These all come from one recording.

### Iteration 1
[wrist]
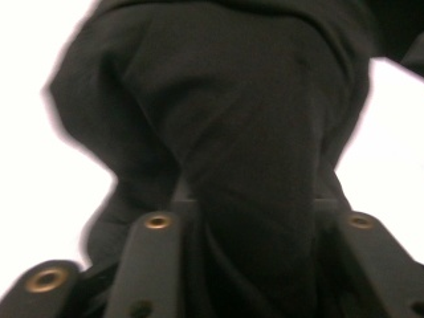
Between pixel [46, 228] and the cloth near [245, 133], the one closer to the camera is the cloth near [245, 133].

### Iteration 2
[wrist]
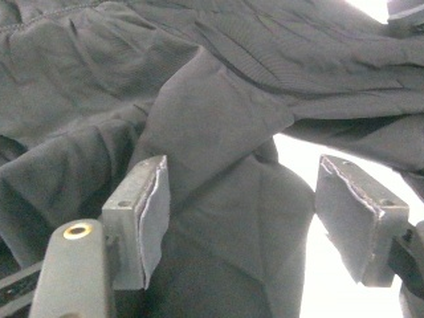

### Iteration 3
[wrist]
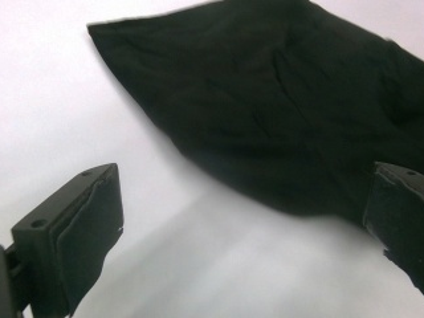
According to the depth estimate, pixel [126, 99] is 177 millimetres from the camera.
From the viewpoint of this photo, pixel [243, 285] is 131 millimetres away.
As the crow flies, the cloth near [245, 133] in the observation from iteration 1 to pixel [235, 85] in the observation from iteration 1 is 14 millimetres.
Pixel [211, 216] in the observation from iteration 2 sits 127 millimetres from the camera.

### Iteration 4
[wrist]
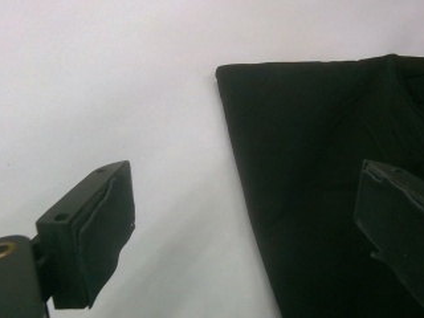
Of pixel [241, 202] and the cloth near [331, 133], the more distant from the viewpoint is the cloth near [331, 133].
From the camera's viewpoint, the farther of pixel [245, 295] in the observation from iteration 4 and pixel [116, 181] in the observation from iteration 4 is pixel [245, 295] in the observation from iteration 4.

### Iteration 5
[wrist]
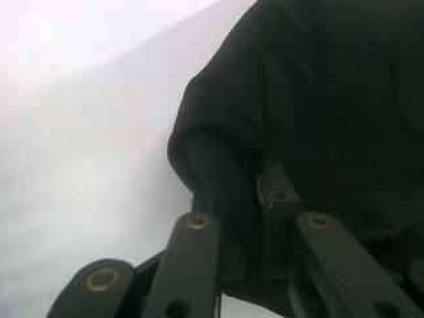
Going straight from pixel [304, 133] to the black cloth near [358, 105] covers 41 millimetres.
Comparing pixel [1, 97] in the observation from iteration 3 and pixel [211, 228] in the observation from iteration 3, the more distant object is pixel [1, 97] in the observation from iteration 3.
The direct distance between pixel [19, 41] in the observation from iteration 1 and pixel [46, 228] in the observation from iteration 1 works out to 192 millimetres.
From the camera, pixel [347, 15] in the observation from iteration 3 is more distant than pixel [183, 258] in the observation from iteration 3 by 137 millimetres.
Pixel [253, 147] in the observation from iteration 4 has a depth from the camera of 195 millimetres.
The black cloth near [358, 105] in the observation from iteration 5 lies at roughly 175 millimetres from the camera.
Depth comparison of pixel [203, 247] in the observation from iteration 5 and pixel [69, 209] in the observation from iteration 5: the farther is pixel [69, 209] in the observation from iteration 5.
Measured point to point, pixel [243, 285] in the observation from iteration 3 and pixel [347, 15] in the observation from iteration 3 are 266 millimetres apart.
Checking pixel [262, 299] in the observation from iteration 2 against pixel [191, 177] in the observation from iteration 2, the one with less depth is pixel [262, 299] in the observation from iteration 2.
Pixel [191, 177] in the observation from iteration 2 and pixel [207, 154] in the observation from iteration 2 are 15 millimetres apart.
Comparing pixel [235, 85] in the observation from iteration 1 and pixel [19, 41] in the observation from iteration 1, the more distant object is pixel [19, 41] in the observation from iteration 1.
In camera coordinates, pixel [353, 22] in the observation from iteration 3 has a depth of 264 millimetres.
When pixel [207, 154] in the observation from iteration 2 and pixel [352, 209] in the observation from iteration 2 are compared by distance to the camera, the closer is pixel [352, 209] in the observation from iteration 2.
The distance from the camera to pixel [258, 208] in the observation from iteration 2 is 136 millimetres.
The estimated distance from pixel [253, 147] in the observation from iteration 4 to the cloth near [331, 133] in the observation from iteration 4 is 63 millimetres.
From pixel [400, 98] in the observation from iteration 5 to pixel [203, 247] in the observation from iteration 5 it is 178 millimetres.
